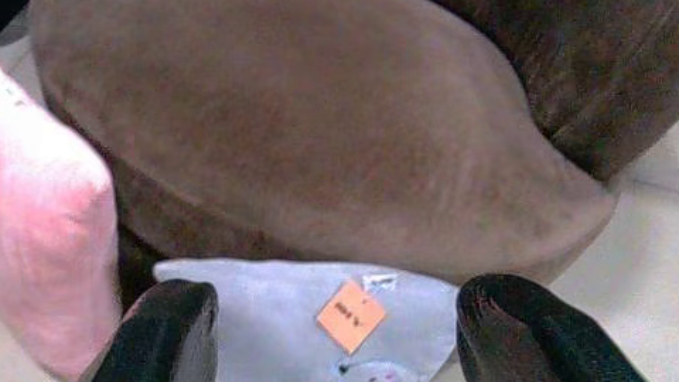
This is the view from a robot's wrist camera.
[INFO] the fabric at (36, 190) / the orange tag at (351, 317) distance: 340 millimeters
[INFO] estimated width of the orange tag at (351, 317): 46 millimeters
